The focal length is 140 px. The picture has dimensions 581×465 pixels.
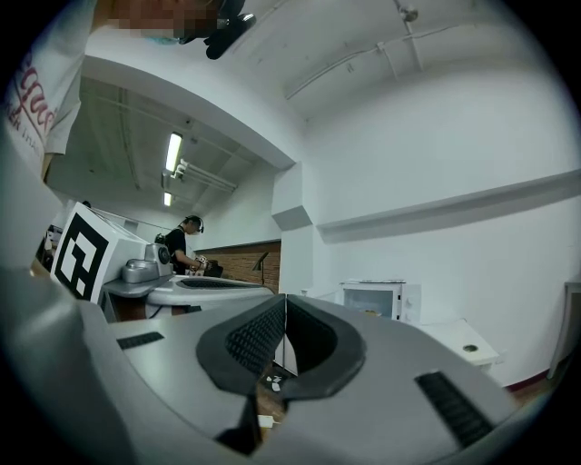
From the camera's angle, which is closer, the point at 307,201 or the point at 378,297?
the point at 378,297

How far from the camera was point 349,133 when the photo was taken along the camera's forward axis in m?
1.187

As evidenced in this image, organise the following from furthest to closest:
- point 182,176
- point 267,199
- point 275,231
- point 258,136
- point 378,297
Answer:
point 182,176 → point 267,199 → point 275,231 → point 258,136 → point 378,297

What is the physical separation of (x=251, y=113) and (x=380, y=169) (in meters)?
1.261

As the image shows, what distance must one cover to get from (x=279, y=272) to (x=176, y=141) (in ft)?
8.843

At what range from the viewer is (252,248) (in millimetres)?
2168

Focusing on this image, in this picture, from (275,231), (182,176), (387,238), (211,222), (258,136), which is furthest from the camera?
(211,222)

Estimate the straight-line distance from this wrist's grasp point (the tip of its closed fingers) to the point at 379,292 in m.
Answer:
1.005

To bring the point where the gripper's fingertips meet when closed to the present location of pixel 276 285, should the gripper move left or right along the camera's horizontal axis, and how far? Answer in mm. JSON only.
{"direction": "left", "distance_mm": 166}

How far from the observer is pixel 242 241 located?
7.149 feet

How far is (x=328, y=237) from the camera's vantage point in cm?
129.2

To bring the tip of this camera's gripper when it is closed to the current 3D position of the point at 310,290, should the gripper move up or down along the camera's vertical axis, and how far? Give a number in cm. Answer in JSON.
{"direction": "down", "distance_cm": 19.8}

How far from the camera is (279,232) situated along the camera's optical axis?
162.6 cm

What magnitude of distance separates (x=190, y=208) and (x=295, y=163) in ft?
16.717

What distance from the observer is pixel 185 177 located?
276.7 cm

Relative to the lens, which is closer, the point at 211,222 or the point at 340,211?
the point at 340,211

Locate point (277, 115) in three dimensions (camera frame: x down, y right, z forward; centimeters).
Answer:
(-133.0, -15.4, 132.1)

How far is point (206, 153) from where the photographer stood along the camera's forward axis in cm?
236.4

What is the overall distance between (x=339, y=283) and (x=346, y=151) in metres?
1.181

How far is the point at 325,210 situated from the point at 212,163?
9.211 feet

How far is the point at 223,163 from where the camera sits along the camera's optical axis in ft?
8.828

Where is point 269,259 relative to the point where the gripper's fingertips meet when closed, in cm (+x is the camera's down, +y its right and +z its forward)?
(34.0, -28.2, 170.5)

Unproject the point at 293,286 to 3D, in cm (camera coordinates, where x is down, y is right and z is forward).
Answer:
(51.5, 2.8, 119.8)

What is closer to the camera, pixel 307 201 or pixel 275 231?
pixel 307 201

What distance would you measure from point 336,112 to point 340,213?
1.397 m

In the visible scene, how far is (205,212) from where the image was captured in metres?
4.635

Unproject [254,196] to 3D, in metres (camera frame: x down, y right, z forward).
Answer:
(-0.573, -0.615, 2.269)
